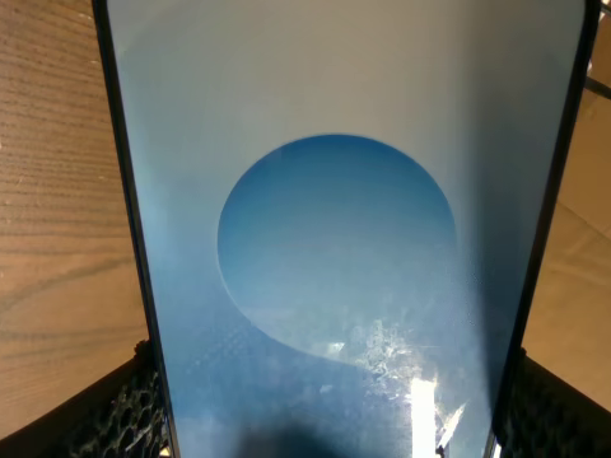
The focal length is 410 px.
Which one's further back, the surface at [65, 384] or the surface at [569, 330]? Answer in a sentence.
Comparing how far the surface at [65, 384] and the surface at [569, 330] are from the camera, the farther is the surface at [569, 330].

What's the depth to the surface at [149, 243] in cm? Answer in a sentence.
The distance between the lens and the surface at [149, 243] is 8.1 cm.

Camera distance of the surface at [568, 237] in cm? Answer in a sentence.
Relative to the camera, the surface at [568, 237] sits at a depth of 73.9 cm.

Distance of the surface at [73, 421] from camera < 3 cm? (yes/no)
No.

distance from camera to the surface at [243, 364] in cm? Answer in a sentence.
The range from the camera to the surface at [243, 364] is 9.0 cm.

What depth would a depth sensor at the camera report for the surface at [158, 27] in cm? Answer in a sentence.
In camera coordinates, the surface at [158, 27] has a depth of 6.7 cm.

